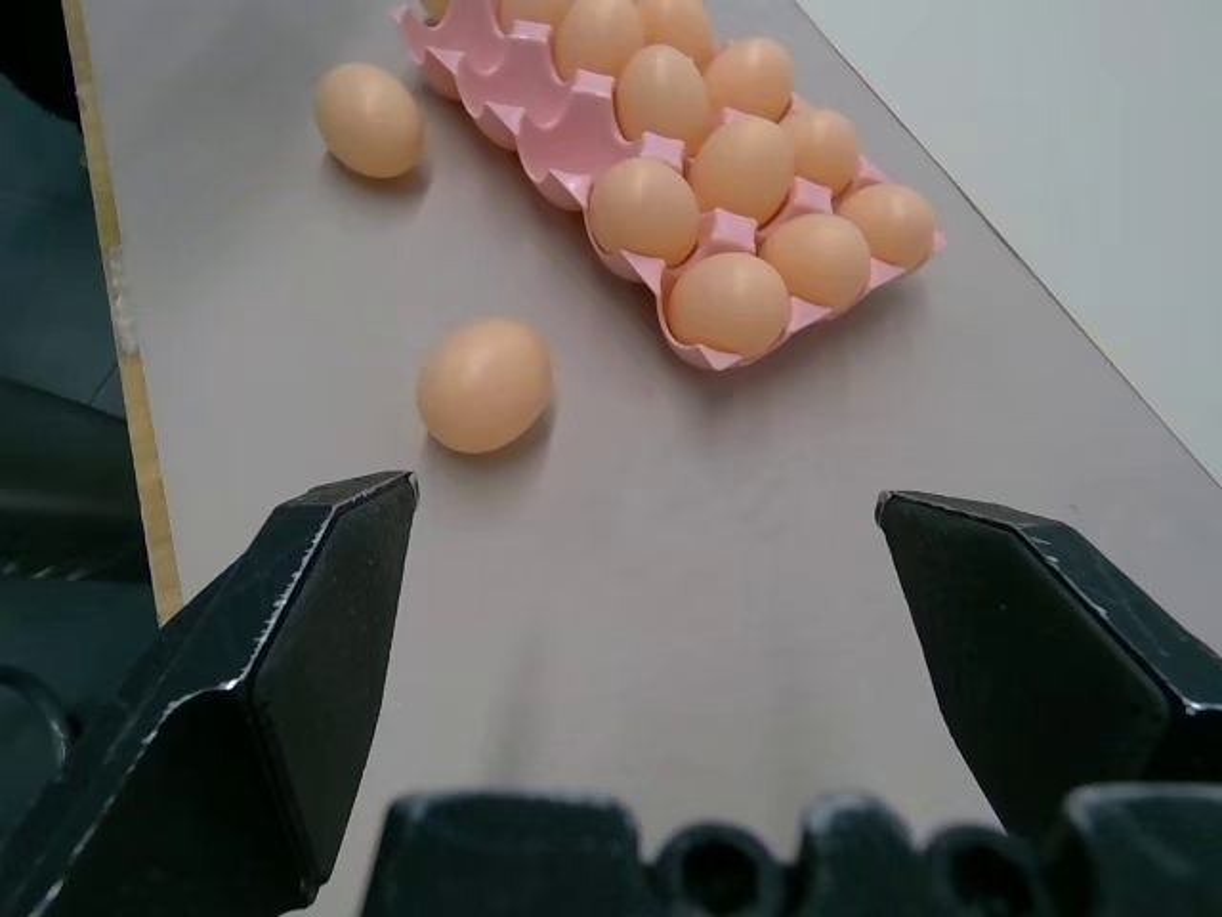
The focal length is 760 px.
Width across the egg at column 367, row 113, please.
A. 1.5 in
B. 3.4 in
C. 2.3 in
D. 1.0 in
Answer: A. 1.5 in
